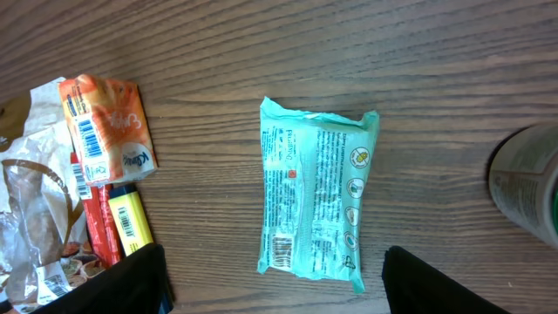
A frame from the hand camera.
To push the orange snack packet near (101, 101) toward the teal packet near (318, 145), which side of the orange snack packet near (101, 101) does my hand go on, right or left, from the camera's view?
A. left B. right
Answer:
A
If the two vertical halves of the frame changed places, would the orange snack packet near (101, 101) be found to the left of the centre line?
A. no B. yes
Answer:
A
